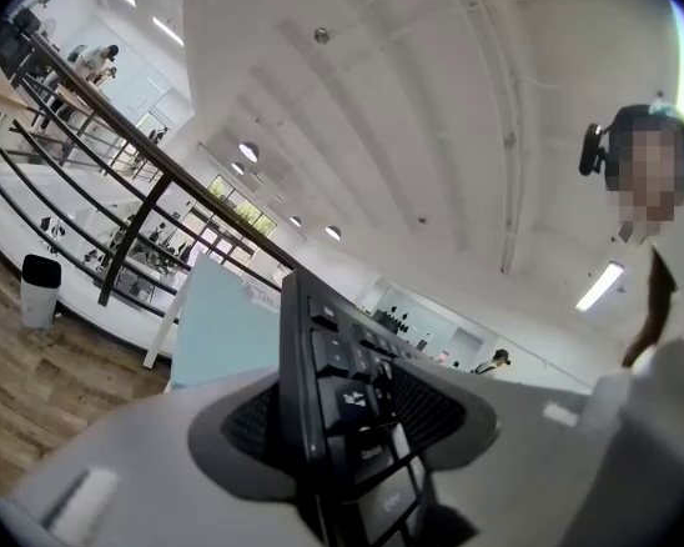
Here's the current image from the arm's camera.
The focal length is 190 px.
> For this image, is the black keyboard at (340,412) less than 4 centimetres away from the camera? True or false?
False.
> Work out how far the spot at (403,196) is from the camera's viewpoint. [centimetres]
Around 392.5 centimetres.
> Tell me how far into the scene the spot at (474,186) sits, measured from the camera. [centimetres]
Around 255.4 centimetres.
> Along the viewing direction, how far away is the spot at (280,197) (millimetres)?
Around 6586 millimetres.
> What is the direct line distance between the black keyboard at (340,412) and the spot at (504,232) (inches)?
Around 144.1 inches.
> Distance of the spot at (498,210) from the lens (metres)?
Around 2.552 metres.
